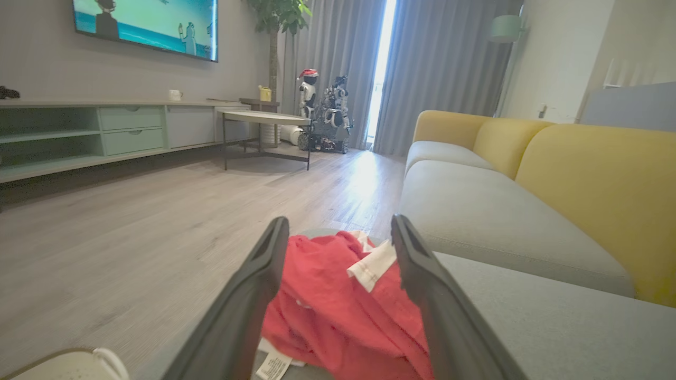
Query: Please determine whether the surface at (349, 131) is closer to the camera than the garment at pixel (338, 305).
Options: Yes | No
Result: No
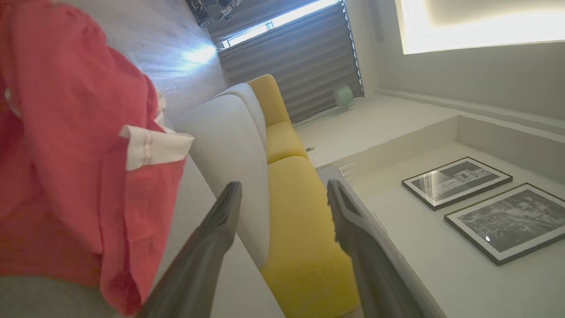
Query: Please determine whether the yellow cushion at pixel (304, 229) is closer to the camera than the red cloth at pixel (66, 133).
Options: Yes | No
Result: No
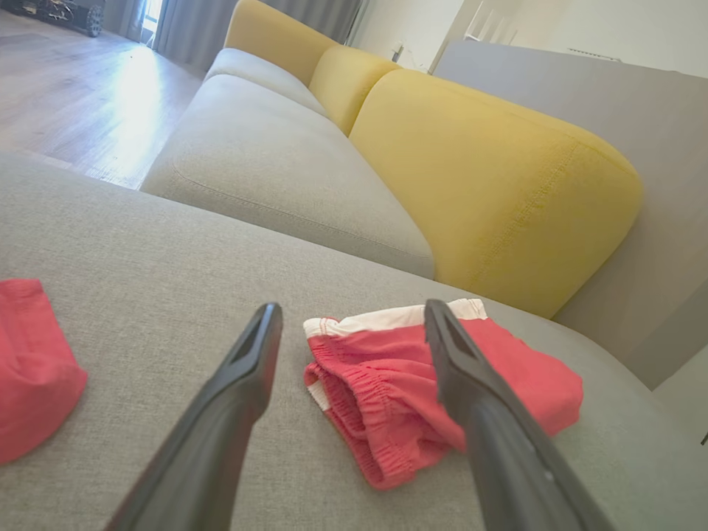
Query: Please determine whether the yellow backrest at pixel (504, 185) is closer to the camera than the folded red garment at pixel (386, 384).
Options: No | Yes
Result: No
